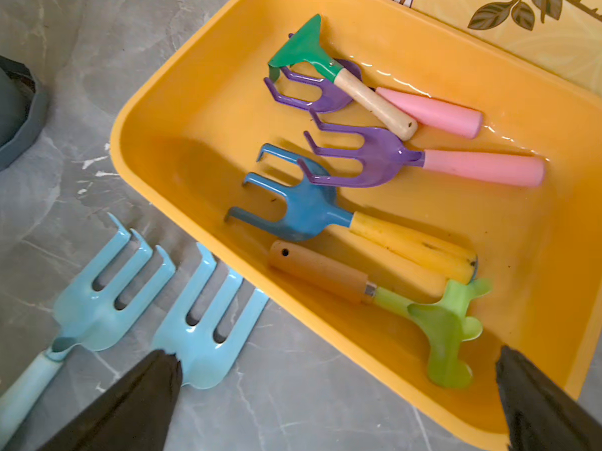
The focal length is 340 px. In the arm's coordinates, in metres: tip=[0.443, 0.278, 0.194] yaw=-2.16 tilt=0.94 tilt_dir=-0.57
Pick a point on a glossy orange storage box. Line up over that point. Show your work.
Glossy orange storage box: pixel (200, 91)
Spot straight below the gripper: (332, 365)
Error right in the picture ≈ -0.126 m
Error up in the picture ≈ 0.217 m
Picture right, in the arm's axes = (cos(yaw), sin(yaw)) = (cos(-2.16), sin(-2.16)) = (-0.556, -0.831)
Picture up, in the arm's axes = (-sin(yaw), cos(yaw)) = (0.831, -0.556)
Move = error right · picture right + error up · picture up = -0.126 · (-0.556, -0.831) + 0.217 · (0.831, -0.556) = (0.250, -0.016) m
Target = tip + move = (0.443, 0.278) + (0.250, -0.016) = (0.693, 0.262) m
Length of the move = √(0.250² + (-0.016)²) = 0.251 m
Lined up to begin with (within 0.02 m)? 0.251 ≥ 0.02, so no
